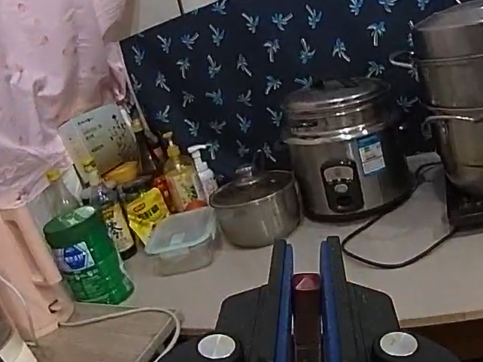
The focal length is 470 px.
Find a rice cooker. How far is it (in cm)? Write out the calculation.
Position in the image: (340, 125)
Opposite edges: (291, 157), (399, 139)
Apparent size = sqrt((399 - 291)^2 + (157 - 139)^2) = 109 px
Actual size ≈ 21.9 cm
Distance from the camera = focal length * actual size / apparent size = 470 * 21.9 / 109 = 94.4 cm
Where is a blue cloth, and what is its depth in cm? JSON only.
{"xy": [214, 74], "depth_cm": 122.6}
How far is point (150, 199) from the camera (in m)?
1.054
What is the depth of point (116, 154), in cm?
118.4
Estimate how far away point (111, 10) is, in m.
1.173
